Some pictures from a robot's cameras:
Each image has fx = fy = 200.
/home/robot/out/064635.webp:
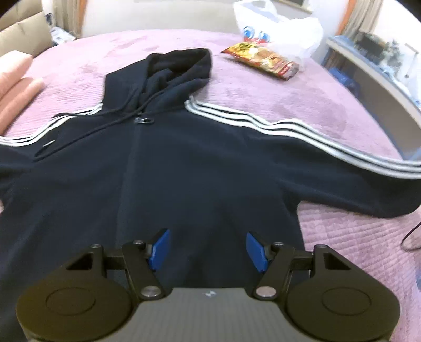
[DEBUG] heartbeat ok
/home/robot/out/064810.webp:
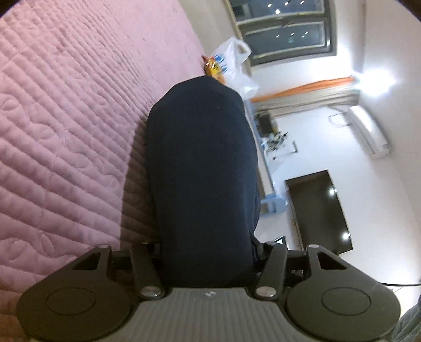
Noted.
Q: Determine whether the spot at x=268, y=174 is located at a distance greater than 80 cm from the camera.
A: yes
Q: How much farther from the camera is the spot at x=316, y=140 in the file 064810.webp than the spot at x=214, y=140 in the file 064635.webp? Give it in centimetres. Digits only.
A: 202.4
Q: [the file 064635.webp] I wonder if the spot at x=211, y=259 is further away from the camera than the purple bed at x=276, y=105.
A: no
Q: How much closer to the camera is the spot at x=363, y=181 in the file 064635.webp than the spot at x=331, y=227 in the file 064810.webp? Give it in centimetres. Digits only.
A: 151.0
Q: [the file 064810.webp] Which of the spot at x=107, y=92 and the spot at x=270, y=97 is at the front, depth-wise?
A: spot at x=107, y=92
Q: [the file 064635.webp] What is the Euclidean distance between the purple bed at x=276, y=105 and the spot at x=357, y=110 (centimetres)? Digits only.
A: 48.6
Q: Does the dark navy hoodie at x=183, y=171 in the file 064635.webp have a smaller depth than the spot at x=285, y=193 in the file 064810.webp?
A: yes
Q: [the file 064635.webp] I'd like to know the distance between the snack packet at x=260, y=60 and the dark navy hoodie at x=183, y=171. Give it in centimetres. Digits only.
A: 53.8
